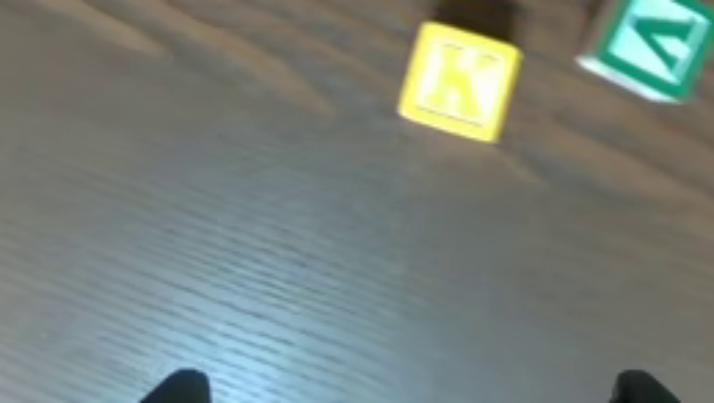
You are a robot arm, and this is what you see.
Operator: how far away is the spot at pixel (610, 241) from the camera in this shot
(in millimeters) Just the number.
Robot: 303
Operator: Is the spot at pixel (26, 95) less than 800 mm away from where the picture was taken? Yes or no?
Robot: Yes
Operator: What is the depth value of the spot at pixel (180, 224)? (in millimeters) Just the number.
Robot: 312
Operator: Tell me how far into the scene the spot at pixel (561, 219) sits, measured from the camera. (in millimeters) Just the number.
Robot: 303
Operator: How far is the spot at pixel (401, 122) from me, looking through this camera? (in millimeters) Just the number.
Robot: 303
Operator: Please determine how far apart the spot at pixel (180, 224) and the spot at pixel (561, 219) are. (in millimeters) Just the number.
Robot: 129
